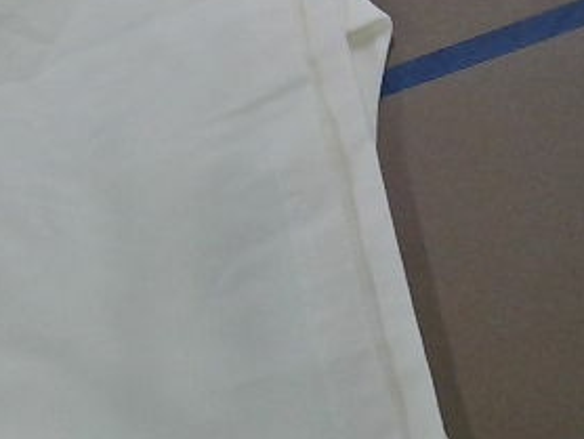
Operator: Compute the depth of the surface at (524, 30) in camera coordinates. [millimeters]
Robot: It's about 315 millimeters away.
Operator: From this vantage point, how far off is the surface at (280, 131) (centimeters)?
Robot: Close to 33.0 centimeters.
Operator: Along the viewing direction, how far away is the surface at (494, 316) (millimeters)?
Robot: 287 millimeters from the camera.
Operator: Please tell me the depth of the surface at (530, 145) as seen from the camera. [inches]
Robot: Roughly 11.8 inches.
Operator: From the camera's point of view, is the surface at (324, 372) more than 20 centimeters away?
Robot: Yes
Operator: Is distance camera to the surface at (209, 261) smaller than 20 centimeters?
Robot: No
